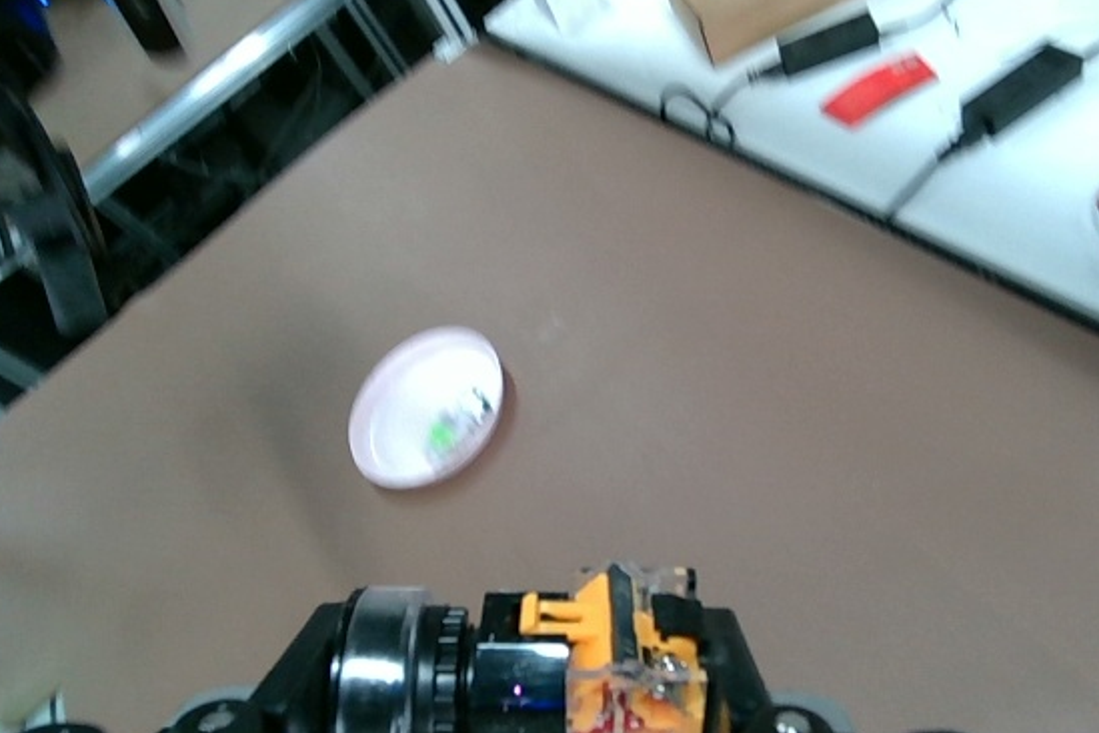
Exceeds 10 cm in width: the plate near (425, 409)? Yep.
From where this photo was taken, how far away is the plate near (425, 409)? About 0.83 m.
